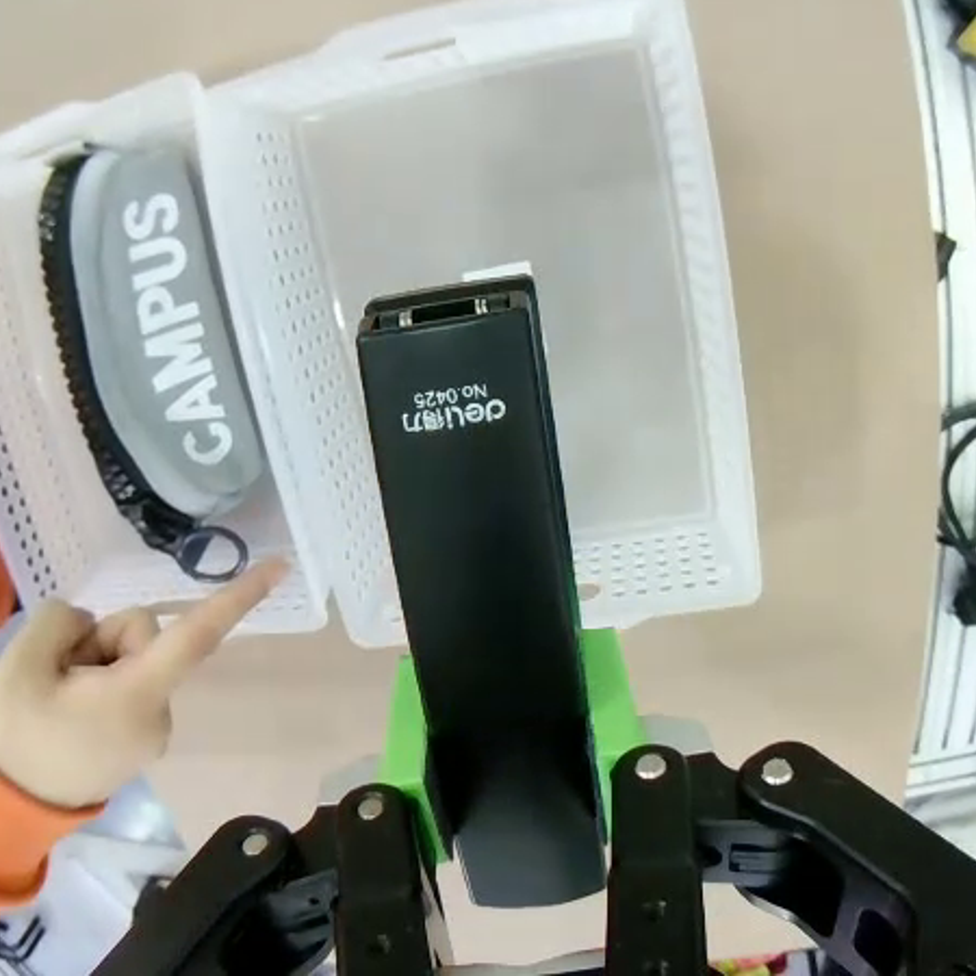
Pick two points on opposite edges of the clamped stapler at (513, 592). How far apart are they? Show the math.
True span ≈ 2.7 cm
Edges: (403, 607), (575, 584)
Span in the image = √((575 - 403)² + (607 - 584)²) = 174 px
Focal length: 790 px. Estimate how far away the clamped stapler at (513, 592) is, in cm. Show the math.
Depth = focal length · true span / span in the image = 790 · 2.7 / 174 = 12.3 cm
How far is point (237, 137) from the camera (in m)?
0.334
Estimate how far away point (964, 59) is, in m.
0.425
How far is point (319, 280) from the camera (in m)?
0.403
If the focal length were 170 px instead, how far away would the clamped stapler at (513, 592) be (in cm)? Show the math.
Depth = focal length · true span / span in the image = 170 · 2.7 / 174 = 2.6 cm
